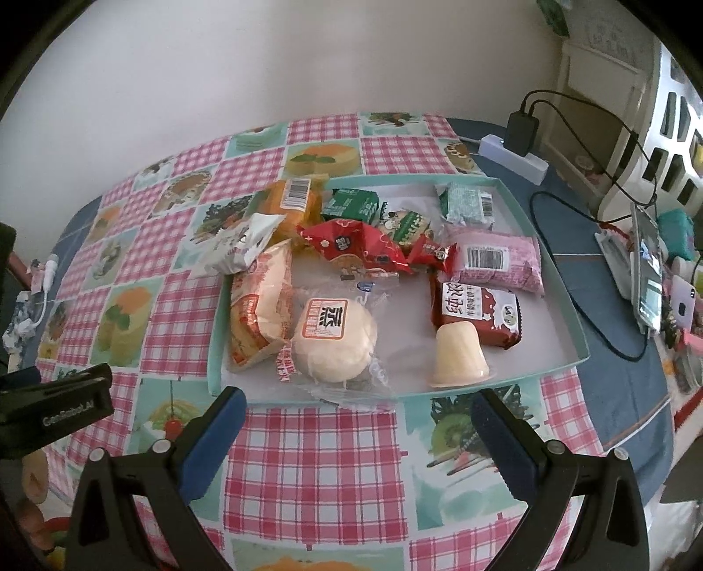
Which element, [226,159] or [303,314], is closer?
[303,314]

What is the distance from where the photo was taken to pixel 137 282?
265 mm

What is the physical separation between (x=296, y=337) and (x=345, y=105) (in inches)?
19.36

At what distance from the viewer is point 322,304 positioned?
6.63 inches

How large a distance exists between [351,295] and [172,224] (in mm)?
322

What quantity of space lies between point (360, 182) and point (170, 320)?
25.4 centimetres

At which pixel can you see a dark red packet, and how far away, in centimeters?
[479, 312], 18.4 centimeters

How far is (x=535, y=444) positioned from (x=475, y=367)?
91mm

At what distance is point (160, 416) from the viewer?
0.181 metres

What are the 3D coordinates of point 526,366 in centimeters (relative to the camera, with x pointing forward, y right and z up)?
(18.4, 13.8, -4.6)

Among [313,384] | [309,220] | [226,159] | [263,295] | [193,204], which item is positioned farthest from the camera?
[226,159]

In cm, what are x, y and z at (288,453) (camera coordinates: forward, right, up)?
(16.5, -4.7, -10.0)

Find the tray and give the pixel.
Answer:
[545, 322]

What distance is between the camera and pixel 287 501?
141 mm

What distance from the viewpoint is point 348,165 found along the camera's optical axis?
0.341 meters

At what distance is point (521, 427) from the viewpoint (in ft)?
0.229

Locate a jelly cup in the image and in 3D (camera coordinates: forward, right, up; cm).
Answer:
(459,356), at (15.5, 6.3, -2.9)

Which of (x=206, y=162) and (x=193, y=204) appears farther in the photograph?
(x=206, y=162)

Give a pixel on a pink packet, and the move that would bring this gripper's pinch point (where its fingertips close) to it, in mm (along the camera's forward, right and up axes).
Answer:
[497,259], offset (68, 114, 77)

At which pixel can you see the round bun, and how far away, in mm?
(334, 343), 154 mm

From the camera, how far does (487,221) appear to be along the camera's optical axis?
0.234 metres

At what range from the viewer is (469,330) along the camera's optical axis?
16.2 centimetres

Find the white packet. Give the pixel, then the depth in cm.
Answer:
(237, 246), 18.2 cm
